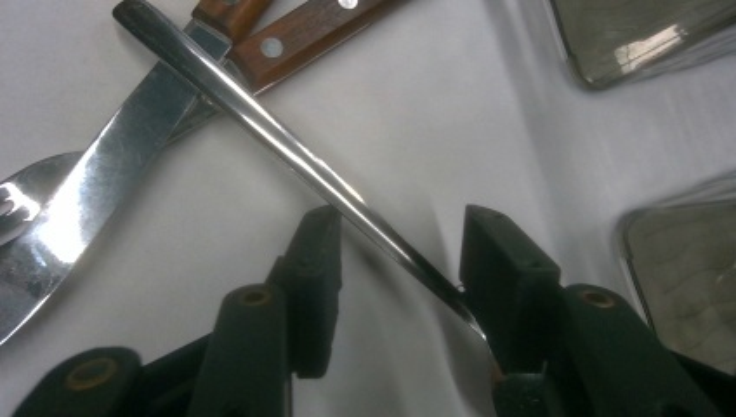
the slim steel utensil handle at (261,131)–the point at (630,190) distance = 12.8 cm.
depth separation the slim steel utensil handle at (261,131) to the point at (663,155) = 4.2 cm.
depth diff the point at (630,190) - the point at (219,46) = 3.4 cm.
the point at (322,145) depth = 11.3 cm.
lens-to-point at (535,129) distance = 12.9 cm.
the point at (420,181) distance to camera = 11.8 cm.
